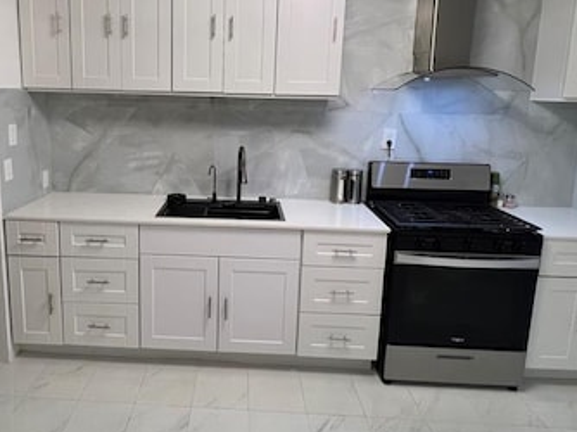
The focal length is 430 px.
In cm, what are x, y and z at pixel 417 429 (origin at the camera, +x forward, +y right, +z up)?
(245, 60, -104)

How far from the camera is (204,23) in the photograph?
245cm

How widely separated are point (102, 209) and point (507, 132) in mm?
2718

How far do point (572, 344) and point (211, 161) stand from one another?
238 centimetres

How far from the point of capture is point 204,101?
2.87 metres

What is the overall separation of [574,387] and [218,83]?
2754 millimetres

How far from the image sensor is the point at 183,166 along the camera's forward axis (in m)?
2.96

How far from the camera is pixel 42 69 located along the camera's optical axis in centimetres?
238

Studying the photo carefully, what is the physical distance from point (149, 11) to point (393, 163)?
1.86 metres

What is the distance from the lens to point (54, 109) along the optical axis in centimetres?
274

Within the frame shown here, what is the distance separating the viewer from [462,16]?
2.62 metres

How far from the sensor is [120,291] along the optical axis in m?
2.52

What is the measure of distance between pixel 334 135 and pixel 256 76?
74 centimetres

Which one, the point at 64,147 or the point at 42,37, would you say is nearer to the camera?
the point at 42,37

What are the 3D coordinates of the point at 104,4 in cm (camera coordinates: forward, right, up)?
(233, -112, 128)

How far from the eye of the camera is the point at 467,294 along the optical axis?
2.65 m

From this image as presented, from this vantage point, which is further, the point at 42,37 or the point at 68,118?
the point at 68,118

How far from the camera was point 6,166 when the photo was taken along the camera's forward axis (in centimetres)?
231

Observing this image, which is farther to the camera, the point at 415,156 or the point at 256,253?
the point at 415,156

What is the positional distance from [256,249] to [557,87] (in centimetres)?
208

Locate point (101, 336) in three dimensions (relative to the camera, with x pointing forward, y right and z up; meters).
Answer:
(2.58, -1.16, -0.72)
